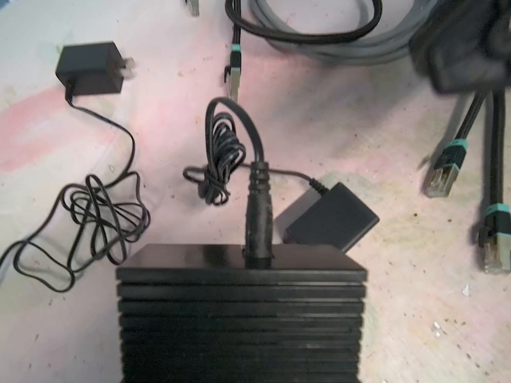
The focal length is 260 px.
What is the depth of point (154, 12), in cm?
28.6
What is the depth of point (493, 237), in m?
0.166
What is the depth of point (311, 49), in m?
0.230
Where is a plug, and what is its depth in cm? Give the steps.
Pixel: (446, 167)
Opposite edges: (434, 197), (459, 139)
Span in pixels = √((459 − 434)² + (197 − 139)²) = 63 px
Real span ≈ 4.5 cm
Depth = focal length × real span / span in pixels = 260 × 4.5 / 63 = 18.6 cm
